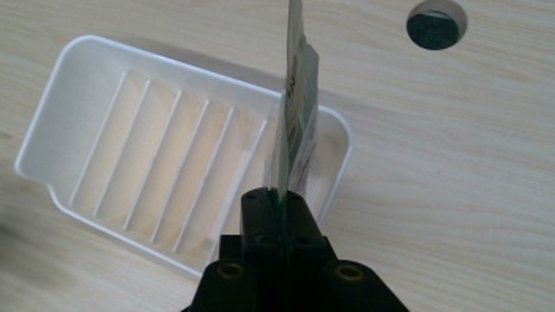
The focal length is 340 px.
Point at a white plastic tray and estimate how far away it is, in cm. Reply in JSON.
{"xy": [147, 145], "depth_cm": 28.7}
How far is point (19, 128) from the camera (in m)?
0.381
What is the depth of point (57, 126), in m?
0.280
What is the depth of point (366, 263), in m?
0.291
